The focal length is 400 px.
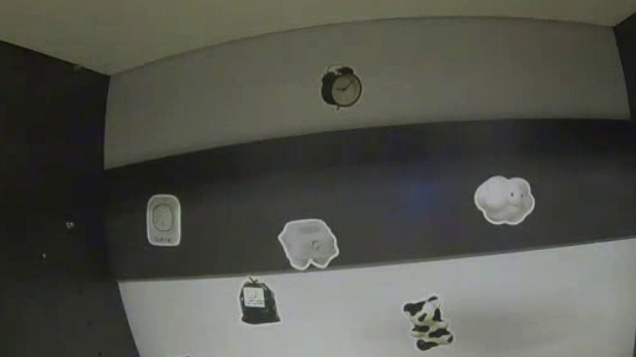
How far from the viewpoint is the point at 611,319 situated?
0.784 feet

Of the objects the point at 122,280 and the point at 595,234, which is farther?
the point at 122,280

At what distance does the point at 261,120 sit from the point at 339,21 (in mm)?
110

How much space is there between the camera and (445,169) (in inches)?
10.93

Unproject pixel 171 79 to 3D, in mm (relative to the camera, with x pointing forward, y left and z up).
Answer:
(335, 138, 104)

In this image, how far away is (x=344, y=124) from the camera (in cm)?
29.7

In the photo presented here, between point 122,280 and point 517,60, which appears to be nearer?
point 517,60

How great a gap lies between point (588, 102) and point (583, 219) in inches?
4.37

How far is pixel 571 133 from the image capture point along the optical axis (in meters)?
0.26

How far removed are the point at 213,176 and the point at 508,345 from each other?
0.934ft

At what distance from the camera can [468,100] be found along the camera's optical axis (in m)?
0.28

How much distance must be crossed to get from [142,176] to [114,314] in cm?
14.3

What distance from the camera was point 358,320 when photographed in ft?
0.94

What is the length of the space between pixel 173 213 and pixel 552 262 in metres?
0.32

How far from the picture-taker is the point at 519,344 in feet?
0.84

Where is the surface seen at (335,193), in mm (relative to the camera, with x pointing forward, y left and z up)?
(294, -13, -13)

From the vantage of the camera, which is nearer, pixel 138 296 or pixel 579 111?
pixel 579 111

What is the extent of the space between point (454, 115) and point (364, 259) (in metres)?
0.14

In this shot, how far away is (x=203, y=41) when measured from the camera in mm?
323

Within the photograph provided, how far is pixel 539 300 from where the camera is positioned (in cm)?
25.5

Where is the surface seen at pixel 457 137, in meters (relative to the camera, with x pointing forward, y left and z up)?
(0.277, -0.101, 0.037)
